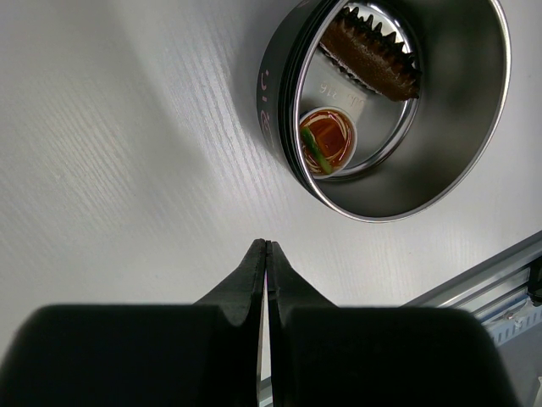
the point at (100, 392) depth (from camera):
2.8 cm
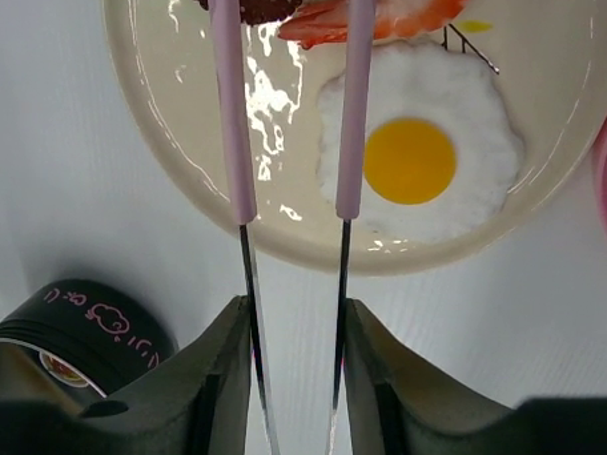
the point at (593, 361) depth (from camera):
26.7 cm
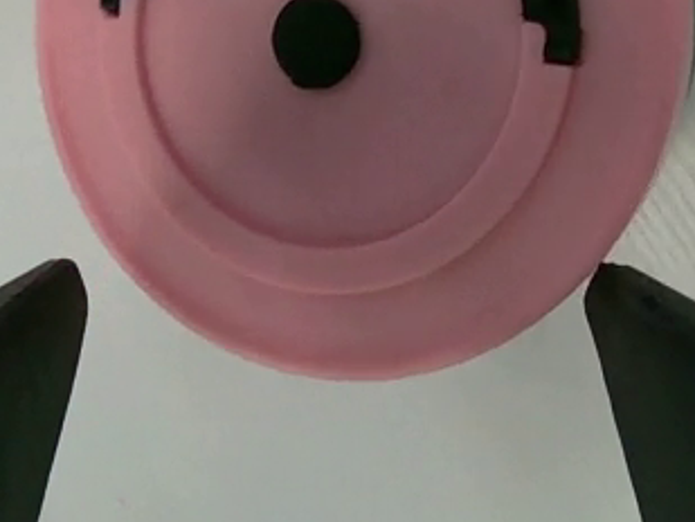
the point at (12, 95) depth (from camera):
31.0 cm
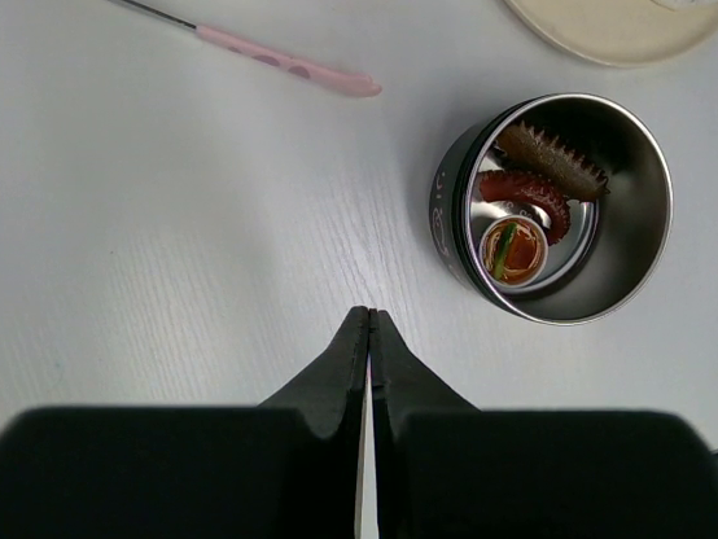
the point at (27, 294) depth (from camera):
26.8 cm
